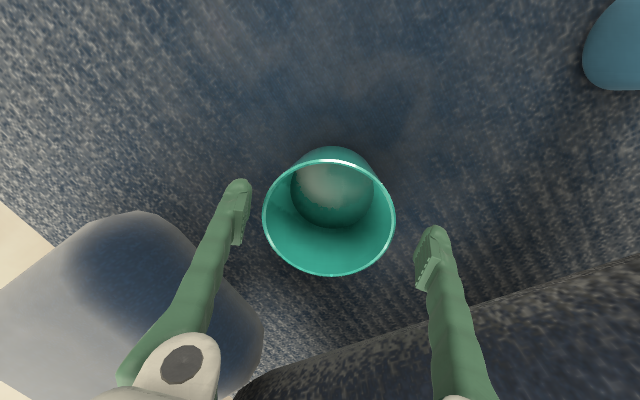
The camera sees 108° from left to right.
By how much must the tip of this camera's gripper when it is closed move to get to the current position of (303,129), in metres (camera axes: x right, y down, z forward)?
(-0.026, -0.078, 0.034)

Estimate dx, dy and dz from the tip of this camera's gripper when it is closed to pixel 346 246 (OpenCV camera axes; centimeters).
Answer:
(1.2, 2.6, 3.3)

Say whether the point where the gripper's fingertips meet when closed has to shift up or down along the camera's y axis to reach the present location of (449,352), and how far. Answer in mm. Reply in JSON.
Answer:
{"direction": "down", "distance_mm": 40}

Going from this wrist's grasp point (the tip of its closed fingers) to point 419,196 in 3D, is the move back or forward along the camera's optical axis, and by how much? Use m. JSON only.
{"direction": "forward", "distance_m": 0.049}

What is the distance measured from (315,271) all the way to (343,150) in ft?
0.325

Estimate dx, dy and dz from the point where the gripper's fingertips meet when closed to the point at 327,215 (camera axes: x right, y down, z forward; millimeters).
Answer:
(-4, 0, 56)

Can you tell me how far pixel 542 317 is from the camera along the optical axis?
14.0 cm

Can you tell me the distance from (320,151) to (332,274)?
0.315ft

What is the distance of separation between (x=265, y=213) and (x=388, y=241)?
0.089 metres

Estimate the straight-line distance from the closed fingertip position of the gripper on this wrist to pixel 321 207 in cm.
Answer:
5.5

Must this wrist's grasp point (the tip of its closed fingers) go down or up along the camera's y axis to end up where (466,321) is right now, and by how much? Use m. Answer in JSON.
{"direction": "down", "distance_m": 0.035}

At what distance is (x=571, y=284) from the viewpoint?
15.0cm

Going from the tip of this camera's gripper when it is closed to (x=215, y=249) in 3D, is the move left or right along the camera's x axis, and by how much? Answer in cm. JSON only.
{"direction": "left", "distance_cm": 5.7}

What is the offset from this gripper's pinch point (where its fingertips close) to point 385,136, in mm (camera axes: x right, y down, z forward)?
(46, -71, 30)

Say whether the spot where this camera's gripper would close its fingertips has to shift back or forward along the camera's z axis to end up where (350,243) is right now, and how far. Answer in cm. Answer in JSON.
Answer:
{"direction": "forward", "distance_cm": 3.4}

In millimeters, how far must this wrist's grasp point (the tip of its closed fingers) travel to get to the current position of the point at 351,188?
53

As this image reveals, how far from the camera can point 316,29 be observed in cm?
17.9

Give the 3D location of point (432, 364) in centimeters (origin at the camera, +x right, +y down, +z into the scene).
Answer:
(4.6, 6.7, 9.6)

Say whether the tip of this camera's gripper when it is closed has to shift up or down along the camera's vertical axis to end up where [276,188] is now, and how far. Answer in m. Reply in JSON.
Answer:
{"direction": "up", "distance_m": 0.023}

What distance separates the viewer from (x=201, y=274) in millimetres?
90
